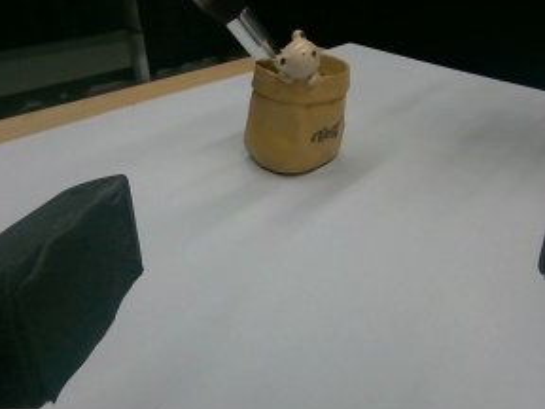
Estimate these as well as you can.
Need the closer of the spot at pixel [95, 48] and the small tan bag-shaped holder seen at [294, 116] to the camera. the small tan bag-shaped holder seen at [294, 116]
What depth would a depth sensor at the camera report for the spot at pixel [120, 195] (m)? 0.076 m
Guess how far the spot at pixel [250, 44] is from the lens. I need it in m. 0.303 m
